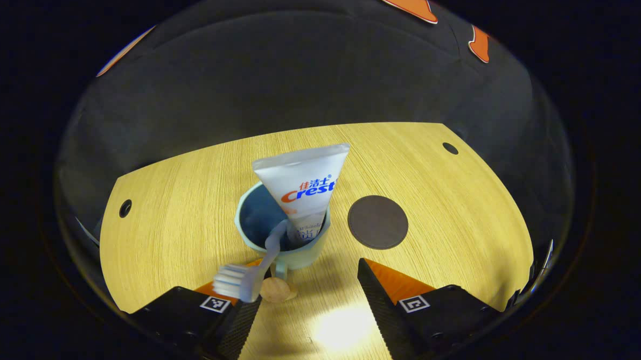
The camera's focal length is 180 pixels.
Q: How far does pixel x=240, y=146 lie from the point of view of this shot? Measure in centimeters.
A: 36 cm
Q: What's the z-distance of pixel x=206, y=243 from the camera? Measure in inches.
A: 8 in
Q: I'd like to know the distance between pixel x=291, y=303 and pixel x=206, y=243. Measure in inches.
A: 6 in
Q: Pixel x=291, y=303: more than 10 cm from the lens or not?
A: yes
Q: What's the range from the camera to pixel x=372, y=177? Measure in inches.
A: 13 in
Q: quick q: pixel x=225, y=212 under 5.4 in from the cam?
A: no
